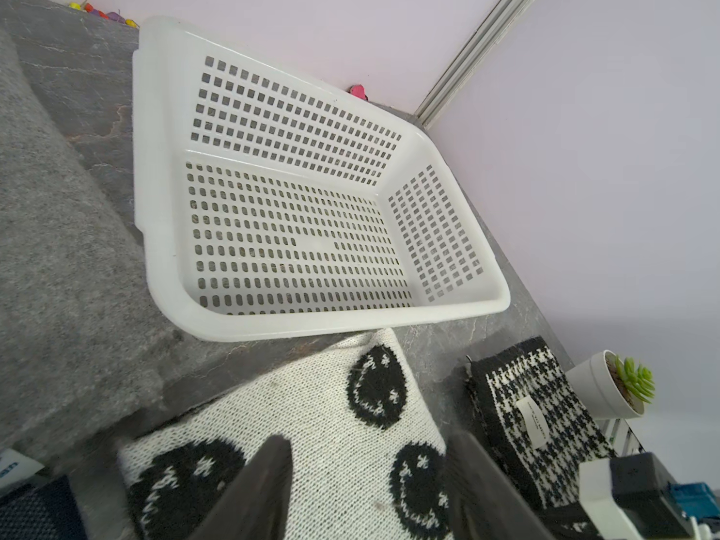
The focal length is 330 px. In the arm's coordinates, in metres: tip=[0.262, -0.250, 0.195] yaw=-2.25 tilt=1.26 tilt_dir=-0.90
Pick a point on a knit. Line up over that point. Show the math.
Knit: at (327, 417)
Going straight down, the gripper lands at: (203, 515)
Error right in the image ≈ 0.082 m
Error up in the image ≈ 0.070 m
Image right, in the arm's axes = (cos(yaw), sin(yaw)) = (cos(-2.25), sin(-2.25)) = (-0.628, -0.778)
Image up, in the arm's axes = (-sin(yaw), cos(yaw)) = (0.778, -0.628)
Move = error right * image right + error up * image up = 0.082 * (-0.628, -0.778) + 0.070 * (0.778, -0.628) = (0.003, -0.108) m
Target = tip + move = (0.262, -0.250) + (0.003, -0.108) = (0.265, -0.358) m
Length of the move = sqrt(0.003^2 + (-0.108)^2) = 0.108 m
Lined up before the move (within 0.02 m)? 0.108 >= 0.02, so no
